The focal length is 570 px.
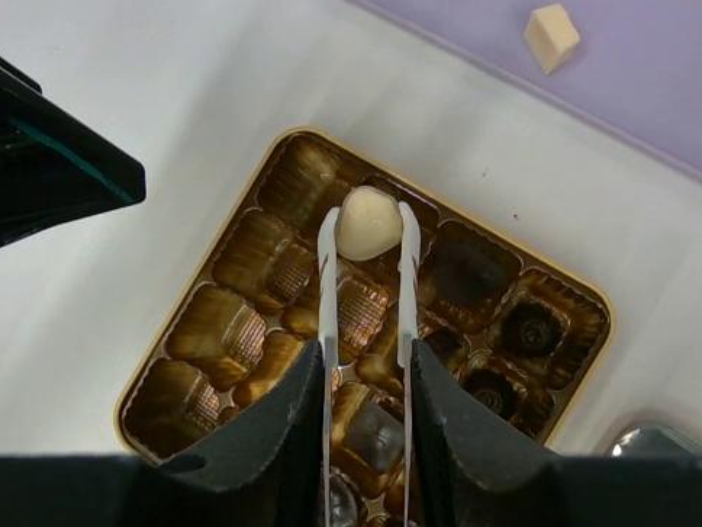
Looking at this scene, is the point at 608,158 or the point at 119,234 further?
the point at 119,234

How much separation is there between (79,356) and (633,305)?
1.046 feet

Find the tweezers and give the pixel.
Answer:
[329,320]

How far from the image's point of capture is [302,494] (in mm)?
93

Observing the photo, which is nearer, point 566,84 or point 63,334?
point 566,84

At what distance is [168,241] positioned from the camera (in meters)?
0.34

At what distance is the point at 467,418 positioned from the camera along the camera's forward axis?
94 mm

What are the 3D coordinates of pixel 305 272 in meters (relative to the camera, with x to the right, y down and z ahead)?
(-0.023, 0.005, 0.292)

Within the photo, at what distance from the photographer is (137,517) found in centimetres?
3.8

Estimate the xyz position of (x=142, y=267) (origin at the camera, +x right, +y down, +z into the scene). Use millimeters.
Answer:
(-125, 3, 347)

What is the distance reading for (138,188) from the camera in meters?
0.17

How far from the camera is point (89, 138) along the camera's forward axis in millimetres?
156

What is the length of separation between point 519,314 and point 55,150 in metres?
0.19

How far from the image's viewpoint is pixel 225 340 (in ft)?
0.96

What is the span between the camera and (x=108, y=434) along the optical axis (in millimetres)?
338

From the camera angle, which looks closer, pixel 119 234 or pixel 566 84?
pixel 566 84

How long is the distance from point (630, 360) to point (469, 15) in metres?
0.21

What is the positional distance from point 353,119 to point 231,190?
0.08m
